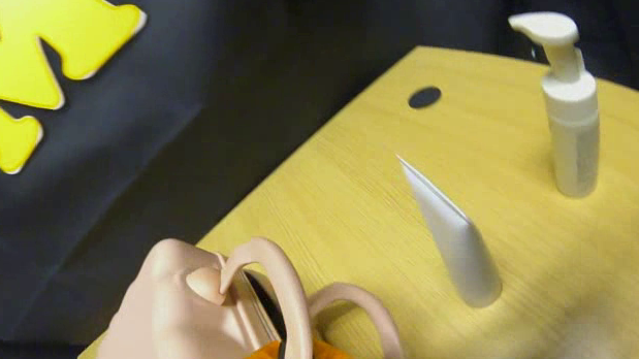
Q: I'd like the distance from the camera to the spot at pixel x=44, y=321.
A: The camera is separated from the spot at pixel x=44, y=321 by 0.454 metres.
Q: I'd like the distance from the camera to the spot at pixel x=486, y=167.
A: The camera is separated from the spot at pixel x=486, y=167 by 0.319 metres.
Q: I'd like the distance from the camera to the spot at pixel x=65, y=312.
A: The camera is separated from the spot at pixel x=65, y=312 by 0.473 metres.
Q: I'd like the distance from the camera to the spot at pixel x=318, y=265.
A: The camera is separated from the spot at pixel x=318, y=265 by 0.365 metres.
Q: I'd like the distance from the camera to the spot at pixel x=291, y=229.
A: The camera is separated from the spot at pixel x=291, y=229 by 0.436 metres.
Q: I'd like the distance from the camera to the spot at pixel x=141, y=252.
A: The camera is separated from the spot at pixel x=141, y=252 by 0.504 metres.
